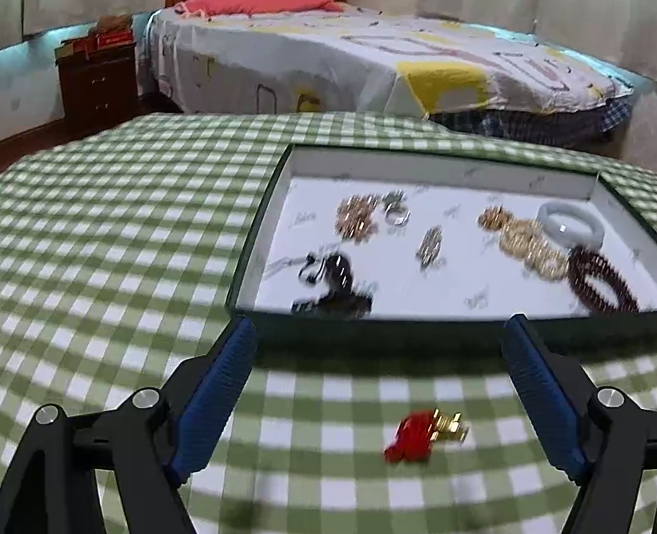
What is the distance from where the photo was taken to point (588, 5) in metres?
1.08

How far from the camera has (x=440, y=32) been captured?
119.6 centimetres

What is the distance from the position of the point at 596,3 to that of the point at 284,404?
6.134 ft

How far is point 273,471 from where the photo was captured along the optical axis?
0.503 ft

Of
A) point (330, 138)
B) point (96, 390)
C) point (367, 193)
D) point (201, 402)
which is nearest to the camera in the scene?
point (201, 402)

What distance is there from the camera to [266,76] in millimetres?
801

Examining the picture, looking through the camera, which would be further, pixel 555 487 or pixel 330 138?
pixel 330 138

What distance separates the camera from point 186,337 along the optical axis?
21.0 cm

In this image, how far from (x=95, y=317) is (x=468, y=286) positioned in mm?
249

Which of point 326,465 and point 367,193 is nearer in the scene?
point 326,465

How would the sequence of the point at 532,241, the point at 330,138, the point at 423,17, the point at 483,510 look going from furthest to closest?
the point at 423,17 → the point at 330,138 → the point at 532,241 → the point at 483,510

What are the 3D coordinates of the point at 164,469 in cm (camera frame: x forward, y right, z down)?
(6.2, -3.3, 4.0)

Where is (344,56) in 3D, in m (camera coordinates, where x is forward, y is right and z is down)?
(0.590, 0.020, -0.362)

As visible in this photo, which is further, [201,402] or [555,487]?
[555,487]

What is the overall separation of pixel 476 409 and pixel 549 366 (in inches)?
4.22

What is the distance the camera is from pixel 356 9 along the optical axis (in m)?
2.13

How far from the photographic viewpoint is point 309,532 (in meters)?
0.13

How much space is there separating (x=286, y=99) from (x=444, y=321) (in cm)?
72.0

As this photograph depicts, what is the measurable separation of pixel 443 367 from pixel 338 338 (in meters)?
0.06

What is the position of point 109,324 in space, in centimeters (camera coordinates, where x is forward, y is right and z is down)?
(21.1, -13.9, 3.9)

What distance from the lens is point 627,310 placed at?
21.3 cm

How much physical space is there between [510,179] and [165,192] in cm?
33.8

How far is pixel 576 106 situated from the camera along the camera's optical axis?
91.1 centimetres
